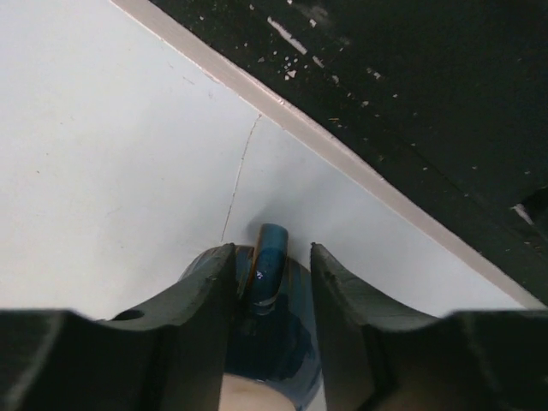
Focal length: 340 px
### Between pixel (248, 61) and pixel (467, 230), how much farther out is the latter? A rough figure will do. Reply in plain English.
34 mm, approximately.

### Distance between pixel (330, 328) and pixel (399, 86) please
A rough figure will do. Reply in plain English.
roughly 79 mm

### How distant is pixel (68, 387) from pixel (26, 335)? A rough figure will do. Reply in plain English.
About 7 mm.

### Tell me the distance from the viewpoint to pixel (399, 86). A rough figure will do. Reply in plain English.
The camera is 108 mm from pixel (399, 86).

